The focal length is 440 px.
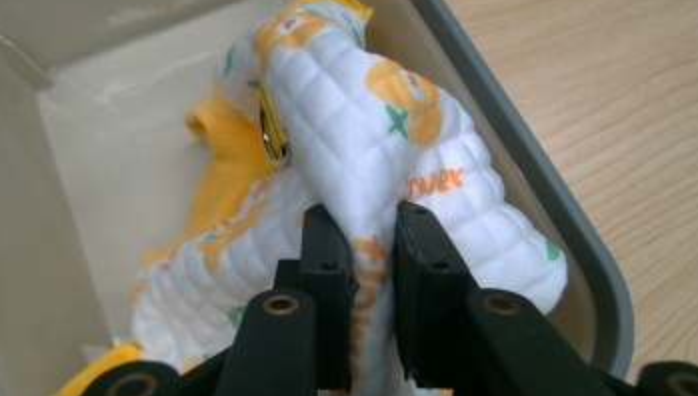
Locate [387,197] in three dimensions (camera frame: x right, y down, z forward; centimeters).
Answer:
(0.8, 0.0, 9.6)

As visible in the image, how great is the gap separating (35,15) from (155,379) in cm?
23.3

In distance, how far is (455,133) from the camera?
0.462 feet

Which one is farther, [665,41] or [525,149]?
[665,41]

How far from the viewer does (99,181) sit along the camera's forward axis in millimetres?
222

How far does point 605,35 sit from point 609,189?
10.2cm

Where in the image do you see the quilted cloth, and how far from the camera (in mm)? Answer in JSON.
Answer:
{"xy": [367, 123], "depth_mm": 97}

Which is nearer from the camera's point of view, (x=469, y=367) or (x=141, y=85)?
(x=469, y=367)

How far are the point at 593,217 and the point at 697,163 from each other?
0.238 ft

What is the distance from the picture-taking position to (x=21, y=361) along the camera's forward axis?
0.136 m

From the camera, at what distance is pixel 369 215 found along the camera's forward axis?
0.092 meters

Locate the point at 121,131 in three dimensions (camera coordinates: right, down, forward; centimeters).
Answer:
(-12.6, -3.7, 23.2)

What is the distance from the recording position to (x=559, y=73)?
269 mm

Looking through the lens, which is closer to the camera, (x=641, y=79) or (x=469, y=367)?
(x=469, y=367)

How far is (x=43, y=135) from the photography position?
0.222m

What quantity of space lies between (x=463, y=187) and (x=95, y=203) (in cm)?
18.9

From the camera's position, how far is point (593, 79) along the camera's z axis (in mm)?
270

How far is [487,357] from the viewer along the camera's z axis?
0.213 ft
